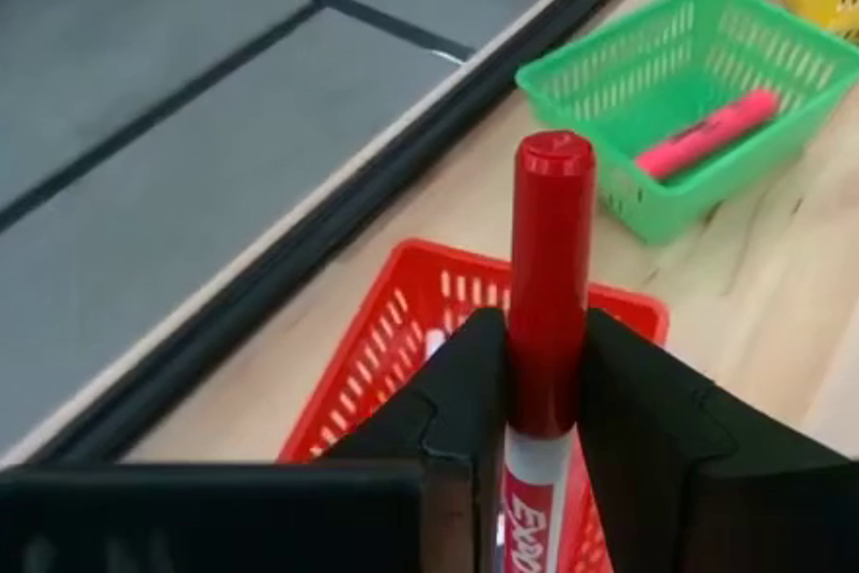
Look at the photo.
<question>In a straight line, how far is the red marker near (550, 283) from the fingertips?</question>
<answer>0.027m</answer>
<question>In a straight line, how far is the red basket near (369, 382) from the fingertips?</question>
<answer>0.156m</answer>
